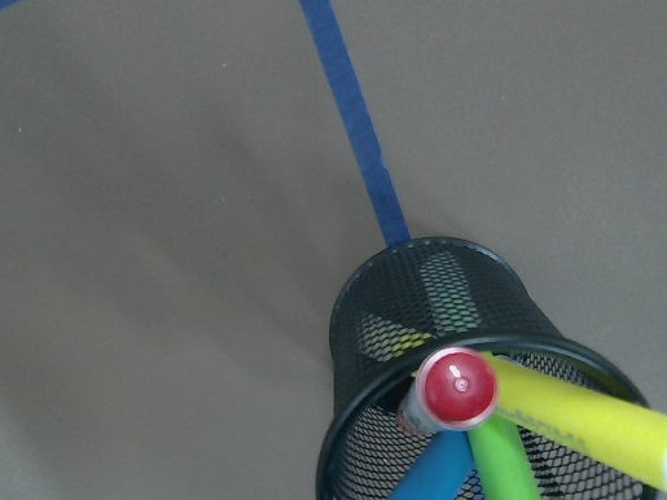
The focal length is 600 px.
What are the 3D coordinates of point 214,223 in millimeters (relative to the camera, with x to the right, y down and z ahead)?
(-46, -10, 233)

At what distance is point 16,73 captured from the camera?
21.7cm

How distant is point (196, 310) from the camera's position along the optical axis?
0.801 feet

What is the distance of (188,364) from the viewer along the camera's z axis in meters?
0.252

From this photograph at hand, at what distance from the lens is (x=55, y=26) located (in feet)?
0.696

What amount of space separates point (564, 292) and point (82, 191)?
19.3 cm

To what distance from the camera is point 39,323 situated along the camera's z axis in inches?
9.68

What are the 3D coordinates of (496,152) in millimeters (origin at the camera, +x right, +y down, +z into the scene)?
(61, -36, 225)

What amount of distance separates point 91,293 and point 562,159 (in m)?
0.191

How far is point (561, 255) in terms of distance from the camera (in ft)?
0.778

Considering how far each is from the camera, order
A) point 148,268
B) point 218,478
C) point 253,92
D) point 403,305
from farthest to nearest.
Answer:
point 218,478
point 148,268
point 253,92
point 403,305

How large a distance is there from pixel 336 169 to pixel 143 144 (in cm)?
7.2

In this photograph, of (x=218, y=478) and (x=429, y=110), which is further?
(x=218, y=478)

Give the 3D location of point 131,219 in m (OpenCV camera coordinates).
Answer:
(-0.078, -0.012, 0.233)

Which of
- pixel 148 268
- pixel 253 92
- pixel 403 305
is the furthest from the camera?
pixel 148 268

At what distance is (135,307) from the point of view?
0.244m

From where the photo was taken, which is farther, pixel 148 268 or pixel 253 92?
pixel 148 268

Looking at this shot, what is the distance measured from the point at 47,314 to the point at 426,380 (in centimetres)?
17.0

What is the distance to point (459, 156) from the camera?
22.5 centimetres

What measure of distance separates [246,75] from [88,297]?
10.9 cm

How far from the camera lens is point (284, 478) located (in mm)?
269

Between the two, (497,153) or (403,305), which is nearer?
(403,305)

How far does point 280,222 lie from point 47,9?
0.361 ft
